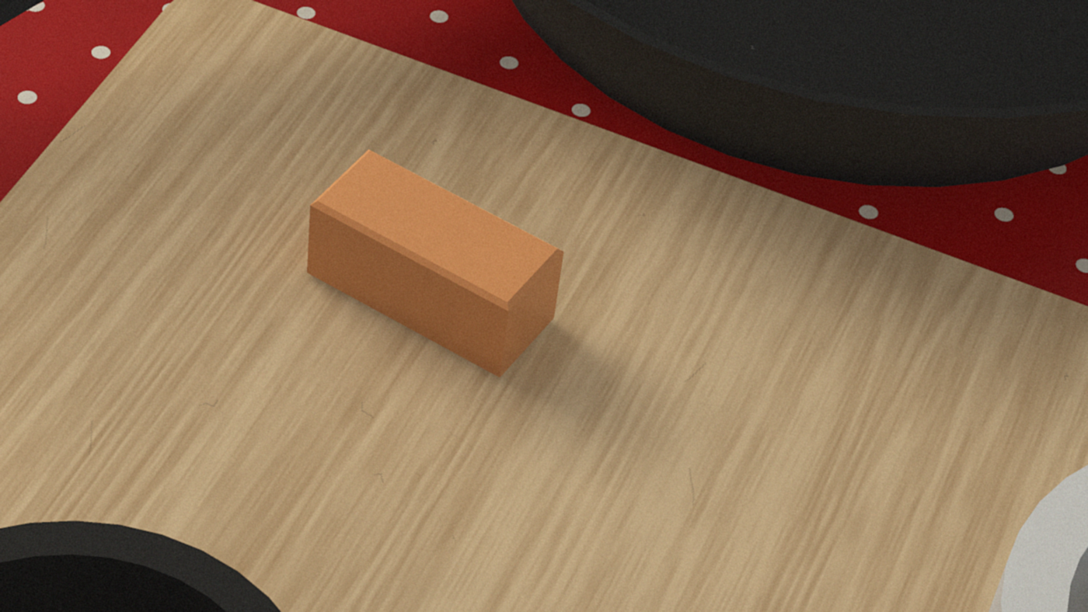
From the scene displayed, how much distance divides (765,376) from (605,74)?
0.089 metres

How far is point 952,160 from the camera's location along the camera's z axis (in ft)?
2.011

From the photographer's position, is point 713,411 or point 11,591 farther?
point 713,411

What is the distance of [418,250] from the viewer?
0.569m

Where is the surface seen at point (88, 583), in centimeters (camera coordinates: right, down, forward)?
(-8.2, 5.0, 48.1)

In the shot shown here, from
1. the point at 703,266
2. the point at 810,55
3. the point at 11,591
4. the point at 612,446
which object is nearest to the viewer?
the point at 11,591

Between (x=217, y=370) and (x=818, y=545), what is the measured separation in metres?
0.133

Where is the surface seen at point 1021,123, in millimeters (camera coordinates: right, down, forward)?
(105, -40, 591)

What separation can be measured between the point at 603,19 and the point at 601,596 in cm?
13.3

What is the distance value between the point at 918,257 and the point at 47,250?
197mm

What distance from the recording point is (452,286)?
0.566m

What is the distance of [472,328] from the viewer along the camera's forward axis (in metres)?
0.571

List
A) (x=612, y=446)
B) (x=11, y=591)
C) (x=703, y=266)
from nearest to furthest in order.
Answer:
(x=11, y=591)
(x=612, y=446)
(x=703, y=266)

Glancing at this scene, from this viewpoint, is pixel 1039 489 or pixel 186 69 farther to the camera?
pixel 186 69

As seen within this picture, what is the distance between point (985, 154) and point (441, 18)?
13.9 cm

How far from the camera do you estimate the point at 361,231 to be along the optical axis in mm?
572

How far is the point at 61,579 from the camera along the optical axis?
0.480m

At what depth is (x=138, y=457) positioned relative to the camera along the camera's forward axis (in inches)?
21.77

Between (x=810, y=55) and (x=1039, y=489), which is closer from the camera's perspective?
(x=1039, y=489)

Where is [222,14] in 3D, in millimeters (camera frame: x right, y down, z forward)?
(-78, -71, 649)

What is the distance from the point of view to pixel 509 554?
1.789 feet

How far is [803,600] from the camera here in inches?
21.44

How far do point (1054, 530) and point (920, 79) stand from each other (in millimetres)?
180
